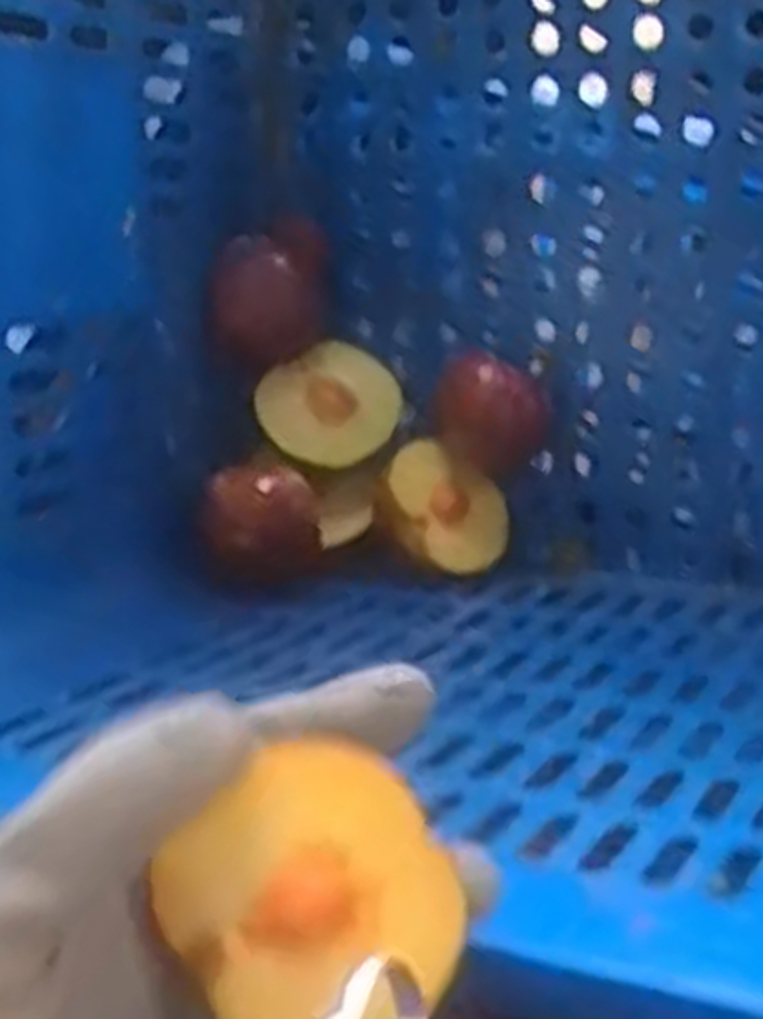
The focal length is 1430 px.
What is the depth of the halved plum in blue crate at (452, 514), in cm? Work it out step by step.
Opposite edges: (386, 469), (503, 554)
Physical size ≈ 6.2 cm
Size in the image = √((503 - 386)² + (554 - 469)²) = 145 px
Depth = focal length × physical size / size in the image = 1430 × 6.2 / 145 = 61.1 cm
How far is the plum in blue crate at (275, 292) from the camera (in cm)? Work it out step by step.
Opposite edges: (274, 220), (274, 365)
Physical size ≈ 6.3 cm
Size in the image = 365 - 220 = 145 px
Depth = focal length × physical size / size in the image = 1430 × 6.3 / 145 = 62.1 cm
